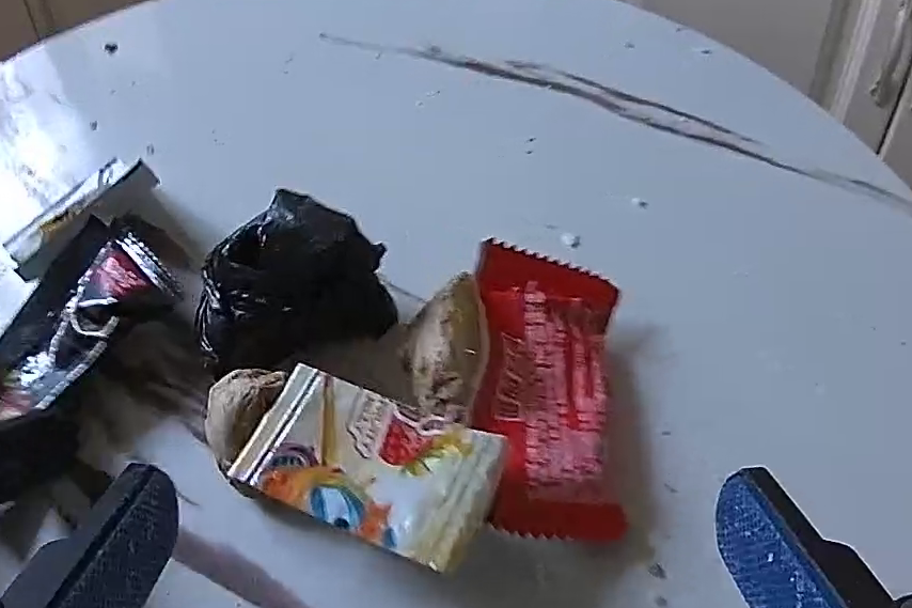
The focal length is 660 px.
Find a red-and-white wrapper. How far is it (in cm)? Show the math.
Position in the image: (546, 310)
Opposite edges: (478, 394), (607, 390)
Apparent span = √((607 − 478)² + (394 − 390)²) = 129 px
Physical span ≈ 3.0 cm
Distance from the camera = focal length × physical span ÷ apparent span = 660 × 3.0 ÷ 129 = 15.3 cm
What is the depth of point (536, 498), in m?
0.127
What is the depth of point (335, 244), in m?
0.158
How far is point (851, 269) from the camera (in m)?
0.181
